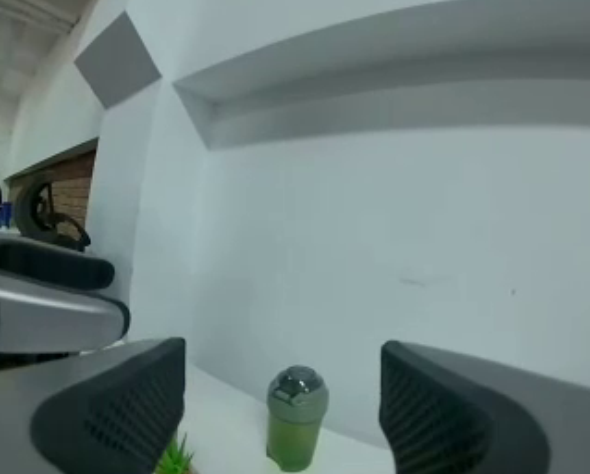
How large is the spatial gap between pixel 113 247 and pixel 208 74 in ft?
1.712

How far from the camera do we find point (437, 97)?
46.4 centimetres

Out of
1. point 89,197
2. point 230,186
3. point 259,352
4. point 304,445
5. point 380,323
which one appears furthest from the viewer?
point 89,197

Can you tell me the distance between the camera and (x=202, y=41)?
583 millimetres

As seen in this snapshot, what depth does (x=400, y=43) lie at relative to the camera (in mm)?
429

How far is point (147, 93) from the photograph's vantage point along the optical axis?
2.153 feet

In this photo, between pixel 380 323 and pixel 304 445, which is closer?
pixel 304 445

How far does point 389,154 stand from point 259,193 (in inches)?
12.39

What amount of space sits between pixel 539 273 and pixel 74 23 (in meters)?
3.374

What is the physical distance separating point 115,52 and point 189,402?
0.899 meters

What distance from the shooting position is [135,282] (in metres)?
0.634

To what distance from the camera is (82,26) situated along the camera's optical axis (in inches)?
60.71

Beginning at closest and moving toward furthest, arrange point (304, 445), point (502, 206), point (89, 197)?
point (304, 445) < point (502, 206) < point (89, 197)

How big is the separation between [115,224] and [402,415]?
80.8 centimetres

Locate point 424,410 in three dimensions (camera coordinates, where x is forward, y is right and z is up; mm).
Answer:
(68, 35, -48)

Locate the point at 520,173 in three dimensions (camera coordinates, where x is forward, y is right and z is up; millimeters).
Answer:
(396, 386, 100)

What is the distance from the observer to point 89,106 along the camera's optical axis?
3.551ft

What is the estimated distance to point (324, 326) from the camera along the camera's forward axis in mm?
568

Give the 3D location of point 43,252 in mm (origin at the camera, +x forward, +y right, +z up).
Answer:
(166, -187, -16)

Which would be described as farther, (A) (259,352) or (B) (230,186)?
(B) (230,186)

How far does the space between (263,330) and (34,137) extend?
9.190 feet

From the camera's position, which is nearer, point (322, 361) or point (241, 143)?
point (322, 361)

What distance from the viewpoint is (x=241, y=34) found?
513 mm
